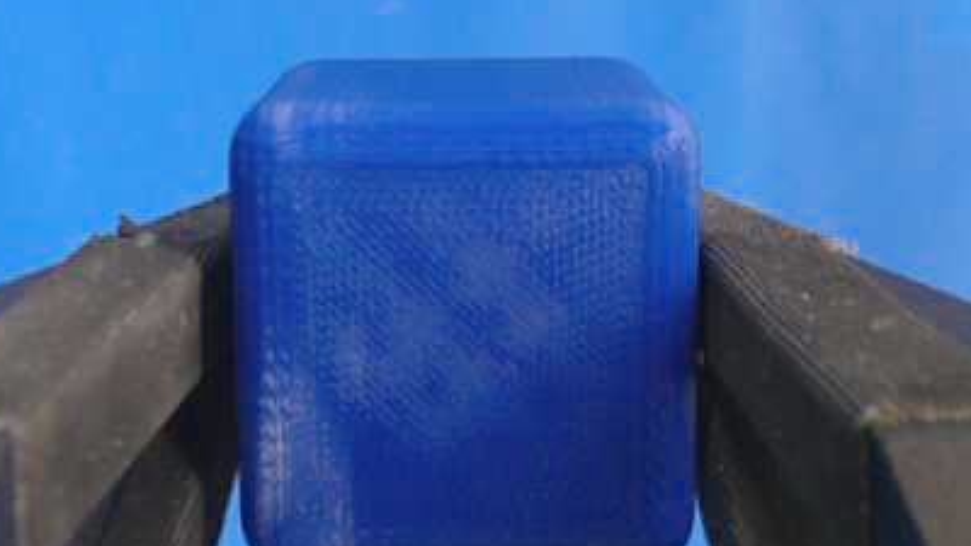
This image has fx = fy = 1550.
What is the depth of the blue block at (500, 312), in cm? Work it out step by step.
Physical size ~ 3.8 cm
Edges: (237, 316), (698, 310)
Apparent size = sqrt((698 - 237)**2 + (316 - 310)**2) = 461 px
Depth = focal length * physical size / apparent size = 1550 * 3.8 / 461 = 12.8 cm
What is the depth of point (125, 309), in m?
0.117
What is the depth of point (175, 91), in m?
0.358
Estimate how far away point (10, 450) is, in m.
0.092
